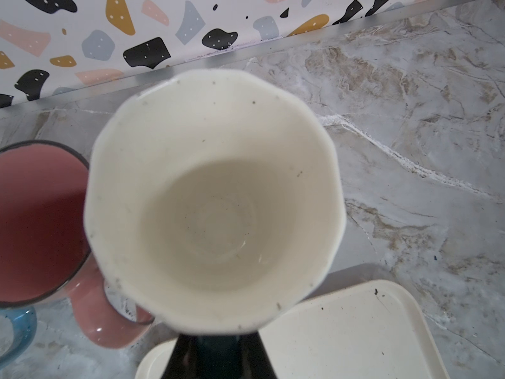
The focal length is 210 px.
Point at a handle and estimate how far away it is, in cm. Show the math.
Location: (107, 327)
Edge pixels: (73, 279), (135, 341)
Size in the image = √((135 - 73)² + (341 - 279)²) = 88 px
True size ≈ 4.8 cm
Distance from the camera = focal length · true size / size in the image = 210 · 4.8 / 88 = 11.5 cm
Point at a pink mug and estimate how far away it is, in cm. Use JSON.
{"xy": [18, 251], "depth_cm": 13.7}
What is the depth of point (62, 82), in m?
0.286
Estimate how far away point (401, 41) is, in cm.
28.7
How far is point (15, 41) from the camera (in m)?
0.231
